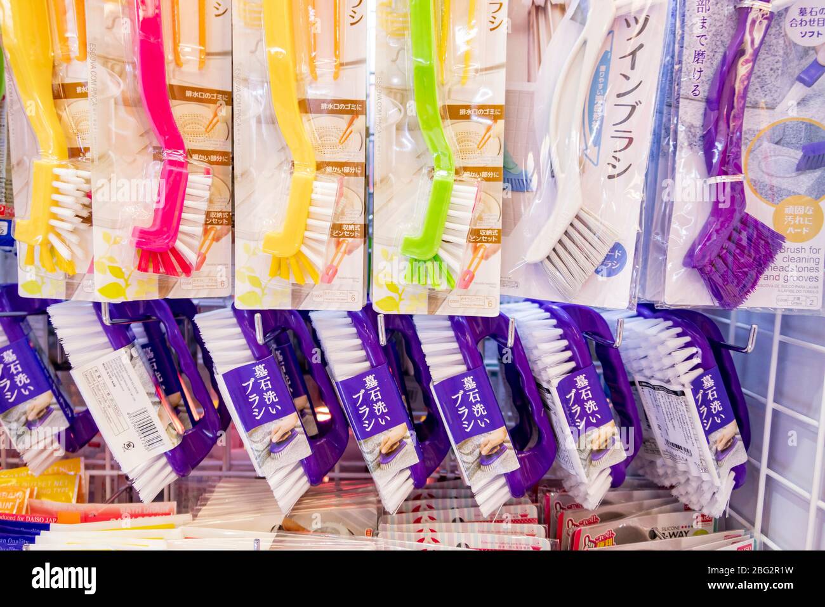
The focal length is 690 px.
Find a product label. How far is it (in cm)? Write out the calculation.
Position in the image: (126, 406)
Opposite edges: (101, 359), (151, 458)
Size in the image = sqrt((151 - 101)^2 + (458 - 359)^2) = 111 px
Real size: about 7.6 cm
Distance from the camera = focal length * real size / size in the image = 690 * 7.6 / 111 = 47.2 cm
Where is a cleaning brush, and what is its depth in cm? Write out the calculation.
Position in the image: (280, 413)
Opposite edges: (230, 309), (312, 484)
Size in the image = sqrt((312 - 230)^2 + (484 - 309)^2) = 193 px
Real size: about 13.5 cm
Distance from the camera = focal length * real size / size in the image = 690 * 13.5 / 193 = 48.3 cm
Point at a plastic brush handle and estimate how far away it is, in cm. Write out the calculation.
Position in the image: (613, 381)
Opposite edges: (590, 309), (623, 480)
Size in the image = sqrt((623 - 590)^2 + (480 - 309)^2) = 174 px
Real size: about 13.0 cm
Distance from the camera = focal length * real size / size in the image = 690 * 13.0 / 174 = 51.6 cm
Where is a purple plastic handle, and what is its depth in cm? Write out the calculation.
Position in the image: (709, 360)
Opposite edges: (683, 310), (744, 480)
Size in the image = sqrt((744 - 683)^2 + (480 - 310)^2) = 181 px
Real size: about 13.2 cm
Distance from the camera = focal length * real size / size in the image = 690 * 13.2 / 181 = 50.3 cm
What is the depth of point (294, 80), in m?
0.441
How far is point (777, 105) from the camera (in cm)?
45.2
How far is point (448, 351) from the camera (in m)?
0.489
